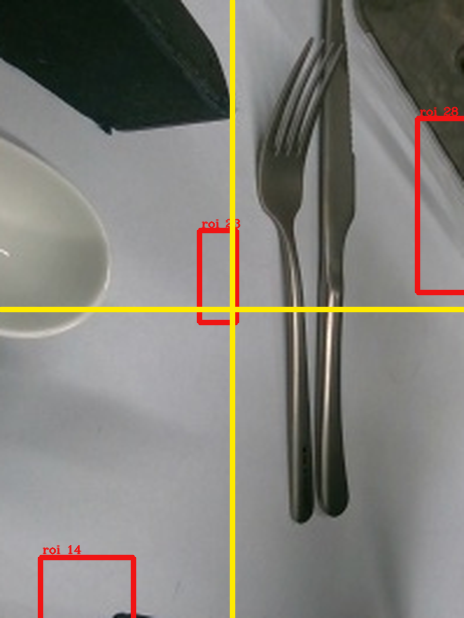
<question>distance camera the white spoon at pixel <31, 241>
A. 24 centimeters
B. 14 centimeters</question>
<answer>B</answer>
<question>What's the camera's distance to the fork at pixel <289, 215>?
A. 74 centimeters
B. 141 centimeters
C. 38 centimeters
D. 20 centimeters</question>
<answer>D</answer>
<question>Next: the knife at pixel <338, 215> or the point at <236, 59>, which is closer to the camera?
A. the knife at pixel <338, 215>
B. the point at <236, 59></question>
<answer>B</answer>
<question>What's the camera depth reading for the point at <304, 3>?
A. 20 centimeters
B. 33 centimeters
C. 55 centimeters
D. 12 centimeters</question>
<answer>A</answer>
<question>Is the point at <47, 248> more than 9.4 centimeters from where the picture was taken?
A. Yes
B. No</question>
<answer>A</answer>
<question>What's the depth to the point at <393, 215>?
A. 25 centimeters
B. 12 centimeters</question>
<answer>A</answer>
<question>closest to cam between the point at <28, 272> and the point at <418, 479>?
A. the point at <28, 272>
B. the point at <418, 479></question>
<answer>A</answer>
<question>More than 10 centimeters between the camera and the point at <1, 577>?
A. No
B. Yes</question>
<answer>B</answer>
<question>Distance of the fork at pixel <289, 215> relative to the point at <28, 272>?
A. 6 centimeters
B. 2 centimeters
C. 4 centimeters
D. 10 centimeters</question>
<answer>D</answer>
